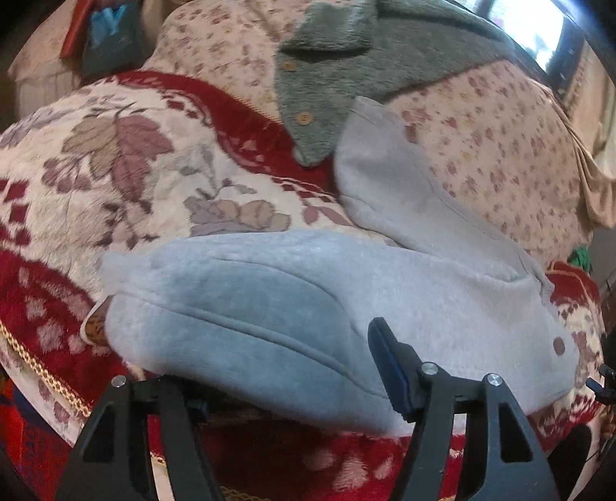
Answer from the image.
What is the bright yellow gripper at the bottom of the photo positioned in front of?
The gripper is black rather than yellow, and it is positioned in front of a pale blue-grey garment.
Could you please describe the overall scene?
A pale blue-grey garment lies across a cream and red cloth patterned with leaves and flowers. Behind it, a grey-green garment with buttons rests on fabric printed with small flowers. The dark fingers of a gripper are visible along the bottom of the photo.
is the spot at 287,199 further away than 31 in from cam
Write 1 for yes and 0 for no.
0
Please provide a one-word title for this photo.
Clothing
